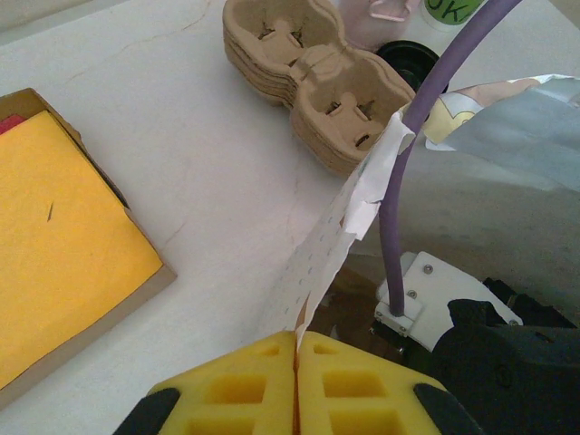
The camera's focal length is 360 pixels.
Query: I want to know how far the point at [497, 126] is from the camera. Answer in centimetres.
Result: Somewhere near 12.6 cm.
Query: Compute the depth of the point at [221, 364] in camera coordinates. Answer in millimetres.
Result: 73 mm or so.
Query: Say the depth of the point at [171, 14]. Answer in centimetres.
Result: About 42.7 cm.
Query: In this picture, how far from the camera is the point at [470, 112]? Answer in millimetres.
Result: Around 116 mm.
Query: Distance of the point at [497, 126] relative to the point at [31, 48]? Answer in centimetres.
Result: It's about 46.7 cm.
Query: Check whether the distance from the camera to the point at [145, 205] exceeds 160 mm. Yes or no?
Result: yes
